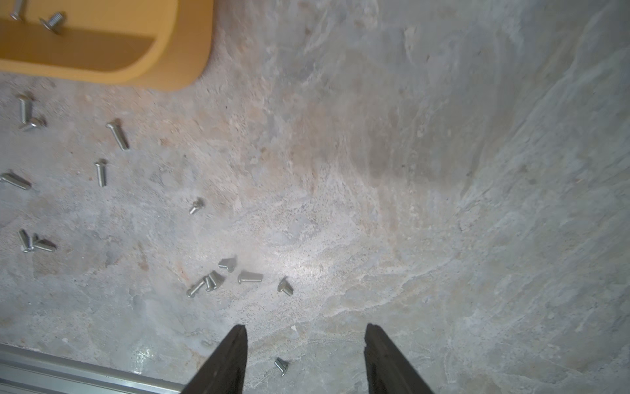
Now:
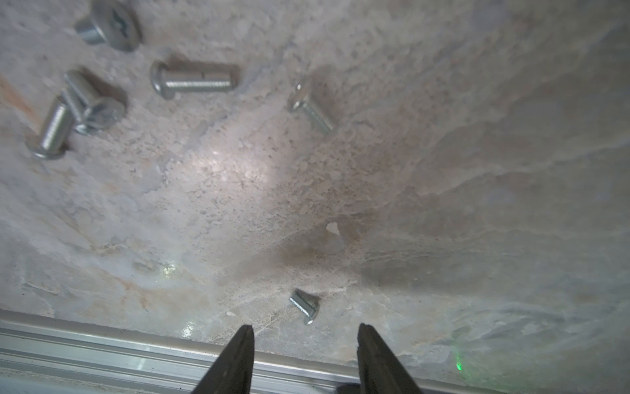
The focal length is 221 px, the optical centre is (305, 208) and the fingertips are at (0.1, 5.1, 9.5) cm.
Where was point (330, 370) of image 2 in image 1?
out of view
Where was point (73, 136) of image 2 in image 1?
[200, 288]
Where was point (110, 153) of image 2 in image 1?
[211, 295]
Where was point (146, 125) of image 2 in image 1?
[228, 287]
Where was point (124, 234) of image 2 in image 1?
[203, 326]
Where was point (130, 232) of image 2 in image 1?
[206, 326]
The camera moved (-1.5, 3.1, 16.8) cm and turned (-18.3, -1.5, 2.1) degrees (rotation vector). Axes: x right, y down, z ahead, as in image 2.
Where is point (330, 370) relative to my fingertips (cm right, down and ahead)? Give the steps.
In image 1: out of view, so can't triangulate
Depth by eye ≈ 15.0 cm
Right of the camera ≈ 1.7 cm
Down from the camera ≈ 10.3 cm
From the fingertips = (right, down, depth) − fingertips = (1.7, 10.3, 15.0) − (0.1, 5.1, 9.5) = (1.6, 5.2, 5.5) cm
Would closing now pinch that exact spot? no
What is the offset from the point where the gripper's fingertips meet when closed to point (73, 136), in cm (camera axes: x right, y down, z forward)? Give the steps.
In image 1: (200, 288)
Lens distortion: small
Without the rotation = (200, 288) rotated by (18.3, 1.5, -2.1) degrees = (215, 217)
Shift in x = 215 − 73 = 142 px
Pixels from centre = 215 − 305 = -90 px
Depth = (focal length × move right − pixels from centre × move ahead) ÷ shift = (221 × (-1.5) − (-90) × 16.8) ÷ 142 = (-331.5 − (-1512)) ÷ 142 = 1180.5 ÷ 142 = 8.3 cm
Right of the camera = (x − centre x) × depth ÷ focal length = (73 − 305) × 8.3 ÷ 221 = -8.7 cm
Down from the camera = (y − centre y) × depth ÷ focal length = (136 − 208) × 8.3 ÷ 221 = -2.7 cm
From the fingertips = (right, down, depth) − fingertips = (-8.7, -2.7, 8.3) − (0.1, 5.1, 9.5) = (-8.8, -7.8, -1.2) cm
Would closing now pinch that exact spot? no
